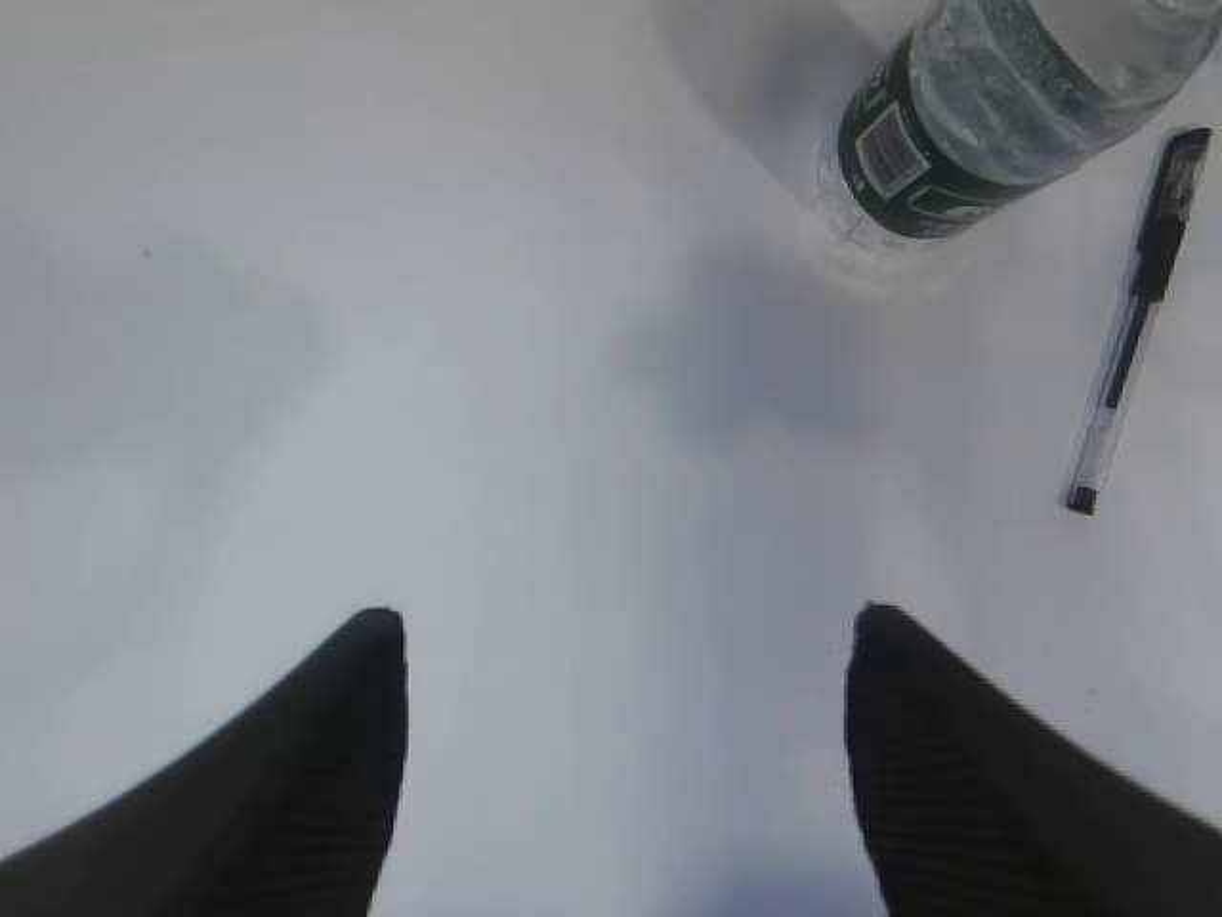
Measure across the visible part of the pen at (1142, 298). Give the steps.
True size ≈ 14.8 cm
Edges: (1078, 513), (1193, 130)
Size in pixels = √((1193 - 1078)² + (513 - 130)²) = 400 px
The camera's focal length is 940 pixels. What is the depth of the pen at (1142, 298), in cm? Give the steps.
Depth = focal length · true size / size in pixels = 940 · 14.8 / 400 = 34.8 cm
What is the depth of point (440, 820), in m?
0.30
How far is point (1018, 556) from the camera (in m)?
0.33
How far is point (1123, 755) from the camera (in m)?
0.33
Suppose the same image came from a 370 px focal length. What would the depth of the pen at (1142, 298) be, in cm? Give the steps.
Depth = focal length · true size / size in pixels = 370 · 14.8 / 400 = 13.7 cm
